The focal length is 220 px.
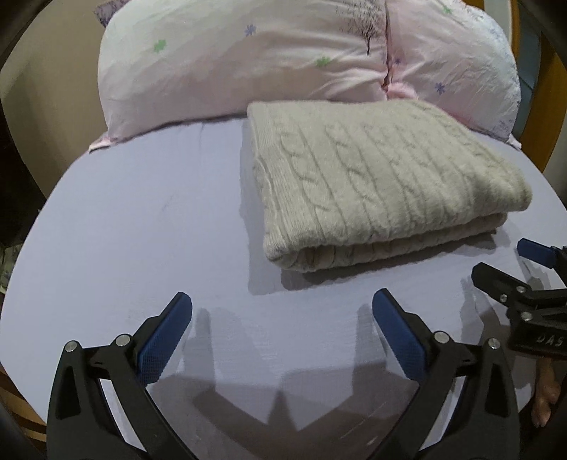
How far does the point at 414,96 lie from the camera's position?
0.941 feet

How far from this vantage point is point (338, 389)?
85 mm

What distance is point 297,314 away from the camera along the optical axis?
110mm

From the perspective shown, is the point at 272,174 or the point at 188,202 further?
the point at 188,202

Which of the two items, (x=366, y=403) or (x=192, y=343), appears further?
(x=192, y=343)

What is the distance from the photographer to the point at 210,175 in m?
0.190

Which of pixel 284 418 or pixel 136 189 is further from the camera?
pixel 136 189

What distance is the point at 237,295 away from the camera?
4.60 inches

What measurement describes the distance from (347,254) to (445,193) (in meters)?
0.074

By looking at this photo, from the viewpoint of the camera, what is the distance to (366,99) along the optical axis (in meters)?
0.291

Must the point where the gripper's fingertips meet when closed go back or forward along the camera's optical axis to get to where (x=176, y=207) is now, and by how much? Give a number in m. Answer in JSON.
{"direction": "forward", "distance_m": 0.035}

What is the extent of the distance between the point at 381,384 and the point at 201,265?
0.412 ft

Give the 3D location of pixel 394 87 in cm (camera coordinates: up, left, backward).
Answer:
(25.9, -20.4, -29.5)

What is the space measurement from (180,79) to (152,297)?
283mm

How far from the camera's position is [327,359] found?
94 millimetres

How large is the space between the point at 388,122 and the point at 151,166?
0.800ft

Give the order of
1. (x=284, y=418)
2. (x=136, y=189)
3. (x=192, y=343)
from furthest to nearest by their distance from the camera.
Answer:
(x=136, y=189), (x=192, y=343), (x=284, y=418)

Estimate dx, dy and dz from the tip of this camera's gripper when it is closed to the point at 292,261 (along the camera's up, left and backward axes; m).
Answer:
(0.020, -0.005, 0.025)

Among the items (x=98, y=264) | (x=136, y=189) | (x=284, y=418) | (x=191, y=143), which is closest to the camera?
(x=284, y=418)

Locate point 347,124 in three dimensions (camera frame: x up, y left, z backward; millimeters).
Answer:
(75, -46, -137)

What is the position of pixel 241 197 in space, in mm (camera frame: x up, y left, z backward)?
(26, 31, -168)

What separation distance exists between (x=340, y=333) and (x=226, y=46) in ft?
1.106

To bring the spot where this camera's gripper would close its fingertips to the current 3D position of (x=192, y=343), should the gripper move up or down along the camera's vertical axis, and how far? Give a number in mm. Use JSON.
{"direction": "down", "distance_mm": 26}

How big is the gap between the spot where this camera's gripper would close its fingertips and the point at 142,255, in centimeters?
10.2

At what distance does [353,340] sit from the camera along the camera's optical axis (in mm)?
99

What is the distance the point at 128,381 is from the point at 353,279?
0.395 ft

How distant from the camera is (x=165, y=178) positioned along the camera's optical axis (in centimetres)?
19.4
